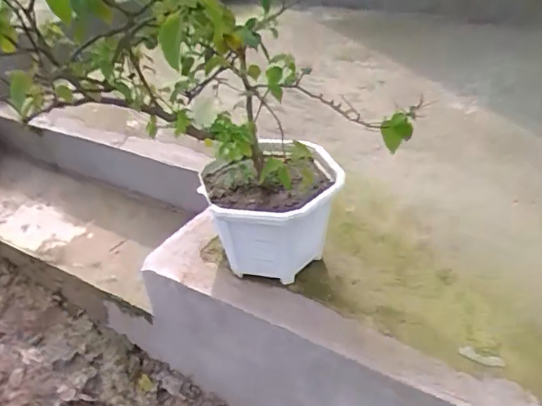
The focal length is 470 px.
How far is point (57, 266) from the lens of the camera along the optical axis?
1389mm

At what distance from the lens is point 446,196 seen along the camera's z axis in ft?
3.84

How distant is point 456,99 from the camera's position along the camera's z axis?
1506mm

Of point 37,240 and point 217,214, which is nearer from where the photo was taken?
point 217,214

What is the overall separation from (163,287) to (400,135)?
0.67m

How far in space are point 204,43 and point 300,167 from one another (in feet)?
1.34

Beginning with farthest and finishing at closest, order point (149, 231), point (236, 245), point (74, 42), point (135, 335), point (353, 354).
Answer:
1. point (149, 231)
2. point (135, 335)
3. point (236, 245)
4. point (353, 354)
5. point (74, 42)

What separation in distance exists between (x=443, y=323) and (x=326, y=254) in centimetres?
27.5

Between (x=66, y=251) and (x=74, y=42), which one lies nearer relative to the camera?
(x=74, y=42)

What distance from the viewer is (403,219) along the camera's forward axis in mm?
1208

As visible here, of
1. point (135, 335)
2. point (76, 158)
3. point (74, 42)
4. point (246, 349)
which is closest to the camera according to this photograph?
point (74, 42)

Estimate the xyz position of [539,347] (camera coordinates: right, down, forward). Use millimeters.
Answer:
(480, 259, 846)

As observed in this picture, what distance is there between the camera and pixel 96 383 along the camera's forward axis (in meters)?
1.31

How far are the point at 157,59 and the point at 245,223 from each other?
33.5 centimetres

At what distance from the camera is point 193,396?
1273mm

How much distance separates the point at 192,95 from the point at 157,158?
779mm

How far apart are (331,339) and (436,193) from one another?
1.622 ft

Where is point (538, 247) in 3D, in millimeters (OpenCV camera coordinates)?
(600, 100, 1060)

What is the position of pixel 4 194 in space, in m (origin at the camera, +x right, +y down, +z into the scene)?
(-0.953, -0.030, 1.692)

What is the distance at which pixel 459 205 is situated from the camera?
1.18 metres

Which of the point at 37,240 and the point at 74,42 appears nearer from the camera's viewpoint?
the point at 74,42

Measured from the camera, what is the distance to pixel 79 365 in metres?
1.34

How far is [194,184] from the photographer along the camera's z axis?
1.47 meters
